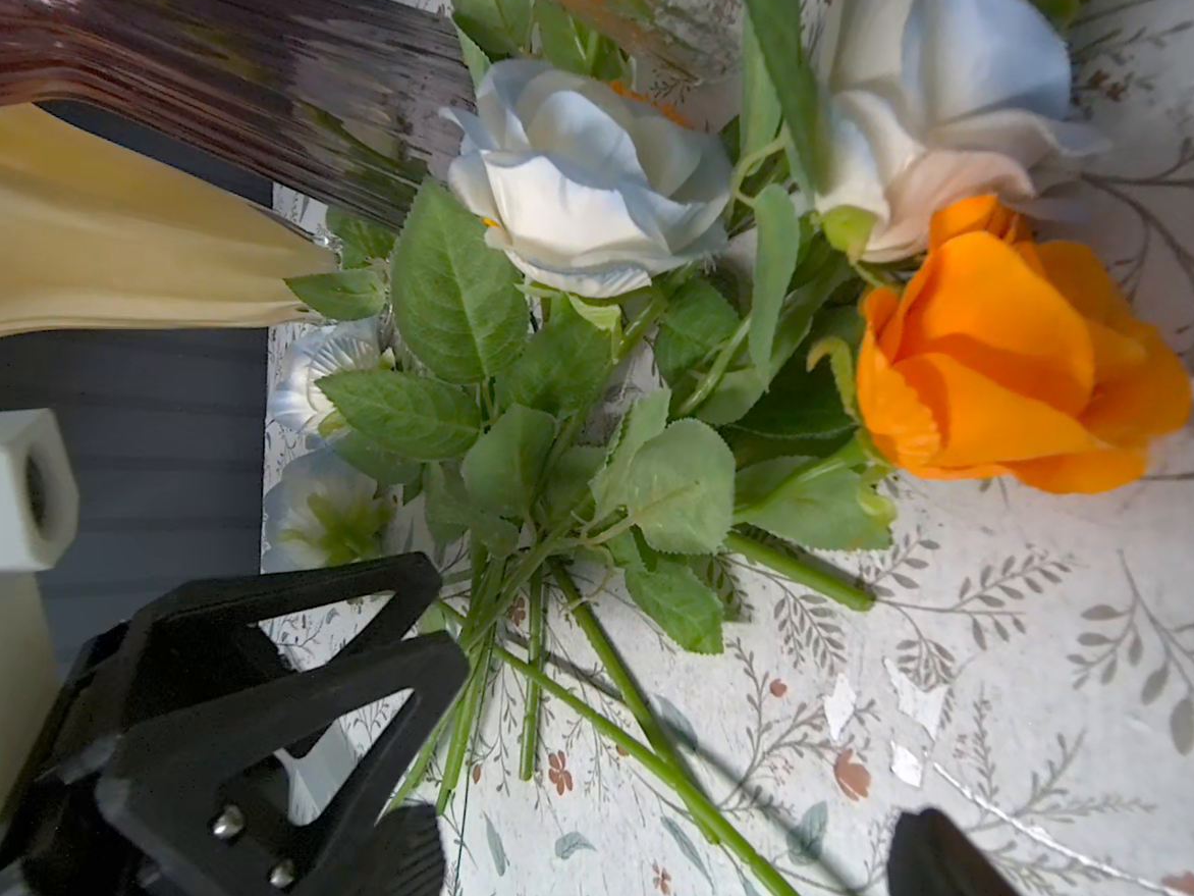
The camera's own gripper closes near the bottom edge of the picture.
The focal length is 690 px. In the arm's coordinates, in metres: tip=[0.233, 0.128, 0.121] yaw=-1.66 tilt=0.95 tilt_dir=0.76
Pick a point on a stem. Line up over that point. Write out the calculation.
Stem: at (757, 551)
Spot straight below the gripper: (1004, 703)
Error right in the picture ≈ -0.074 m
Error up in the picture ≈ 0.034 m
Picture right, in the arm's axes = (cos(yaw), sin(yaw)) = (cos(-1.66), sin(-1.66)) = (-0.089, -0.996)
Picture up, in the arm's axes = (-sin(yaw), cos(yaw)) = (0.996, -0.089)
Move = error right × picture right + error up × picture up = -0.074 × (-0.089, -0.996) + 0.034 × (0.996, -0.089) = (0.040, 0.071) m
New position = tip + move = (0.233, 0.128) + (0.040, 0.071) = (0.273, 0.199) m
Length of the move = √(0.040² + 0.071²) = 0.081 m
Lined up already (within 0.02 m)? 0.081 ≥ 0.02, so no
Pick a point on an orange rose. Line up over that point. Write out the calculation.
Orange rose: at (1016, 373)
Spot straight below the gripper: (1004, 703)
Error right in the picture ≈ 0.024 m
Error up in the picture ≈ 0.067 m
Picture right, in the arm's axes = (cos(yaw), sin(yaw)) = (cos(-1.66), sin(-1.66)) = (-0.089, -0.996)
Picture up, in the arm's axes = (-sin(yaw), cos(yaw)) = (0.996, -0.089)
Move = error right × picture right + error up × picture up = 0.024 × (-0.089, -0.996) + 0.067 × (0.996, -0.089) = (0.065, -0.030) m
New position = tip + move = (0.233, 0.128) + (0.065, -0.030) = (0.298, 0.098) m
Length of the move = √(0.065² + (-0.030)²) = 0.072 m
Lined up already (within 0.02 m)? 0.072 ≥ 0.02, so no
